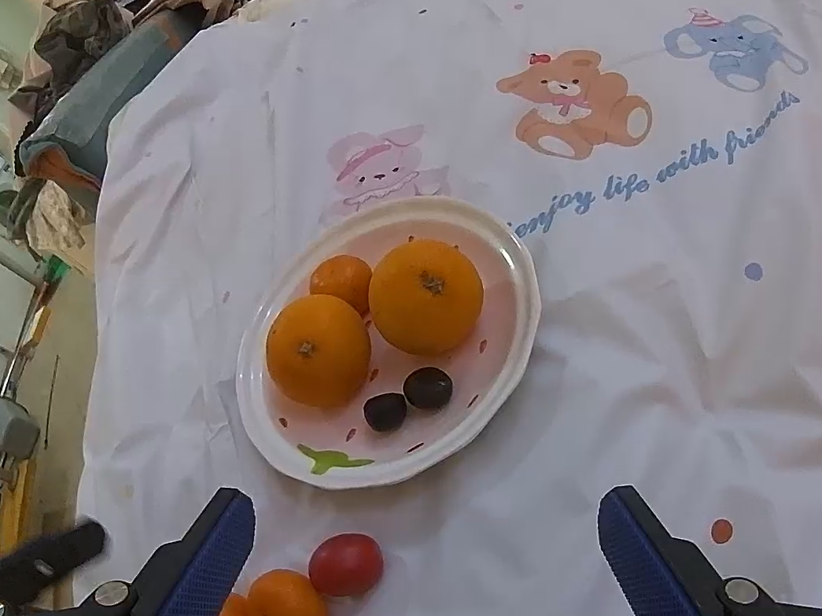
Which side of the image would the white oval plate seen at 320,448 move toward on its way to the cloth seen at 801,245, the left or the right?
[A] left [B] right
B
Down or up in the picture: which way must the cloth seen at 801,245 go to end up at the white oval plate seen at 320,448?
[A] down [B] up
A
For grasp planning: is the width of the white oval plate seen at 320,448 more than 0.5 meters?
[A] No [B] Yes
A
